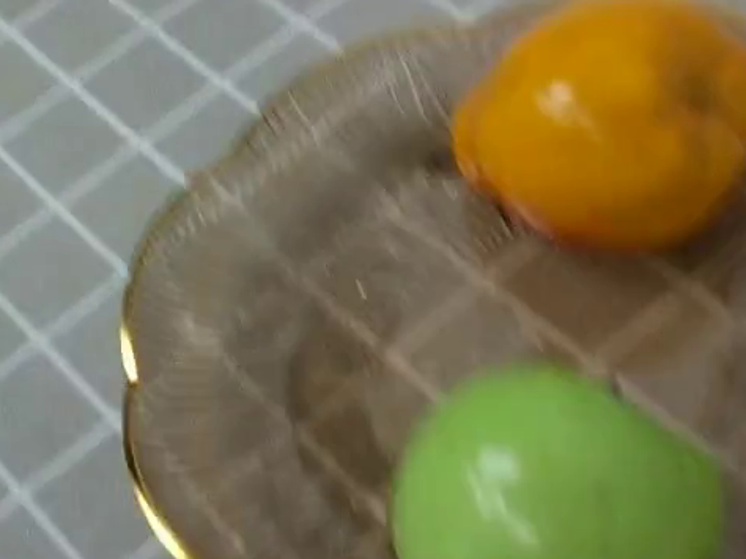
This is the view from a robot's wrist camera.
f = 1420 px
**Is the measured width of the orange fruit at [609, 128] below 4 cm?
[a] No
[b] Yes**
a

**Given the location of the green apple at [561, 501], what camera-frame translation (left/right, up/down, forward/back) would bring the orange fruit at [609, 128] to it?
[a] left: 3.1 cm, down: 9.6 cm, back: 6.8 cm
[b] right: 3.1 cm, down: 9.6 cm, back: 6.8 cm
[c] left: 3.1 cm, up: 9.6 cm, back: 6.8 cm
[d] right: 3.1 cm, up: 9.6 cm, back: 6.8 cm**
a

